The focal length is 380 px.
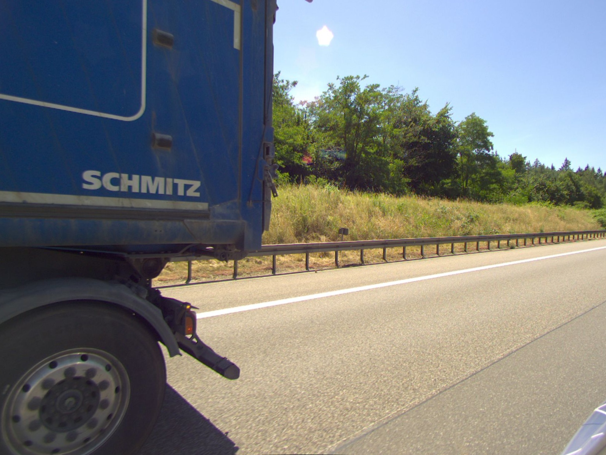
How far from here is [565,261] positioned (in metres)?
13.9

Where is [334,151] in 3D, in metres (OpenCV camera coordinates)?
(3.08, -7.02, 35.95)

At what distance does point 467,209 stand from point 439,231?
7276 millimetres

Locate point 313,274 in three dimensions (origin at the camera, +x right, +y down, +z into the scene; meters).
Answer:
(0.32, 1.30, 10.86)

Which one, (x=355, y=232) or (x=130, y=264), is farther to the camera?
(x=355, y=232)

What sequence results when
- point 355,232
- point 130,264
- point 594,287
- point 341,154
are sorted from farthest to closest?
1. point 341,154
2. point 355,232
3. point 594,287
4. point 130,264

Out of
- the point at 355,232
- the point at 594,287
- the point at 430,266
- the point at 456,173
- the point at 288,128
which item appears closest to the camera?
the point at 288,128

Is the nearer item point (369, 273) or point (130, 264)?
point (130, 264)

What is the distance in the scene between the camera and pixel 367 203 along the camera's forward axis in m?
19.6

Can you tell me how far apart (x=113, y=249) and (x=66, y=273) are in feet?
1.08

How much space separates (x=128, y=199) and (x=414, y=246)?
54.3ft

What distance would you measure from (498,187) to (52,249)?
56997 mm

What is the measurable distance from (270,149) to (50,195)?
2507cm

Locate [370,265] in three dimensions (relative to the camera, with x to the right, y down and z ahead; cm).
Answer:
(234, 127, 1304)

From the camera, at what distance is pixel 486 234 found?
77.4 feet

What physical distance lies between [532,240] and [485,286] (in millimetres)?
20461

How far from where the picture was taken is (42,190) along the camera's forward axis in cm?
184

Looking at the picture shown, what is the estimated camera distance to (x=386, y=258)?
48.6 feet

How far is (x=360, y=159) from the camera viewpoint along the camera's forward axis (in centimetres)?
3356

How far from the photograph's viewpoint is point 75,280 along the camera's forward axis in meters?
2.42

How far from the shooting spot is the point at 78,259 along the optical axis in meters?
2.46

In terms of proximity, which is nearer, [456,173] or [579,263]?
[579,263]

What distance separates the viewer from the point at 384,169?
30.1 meters
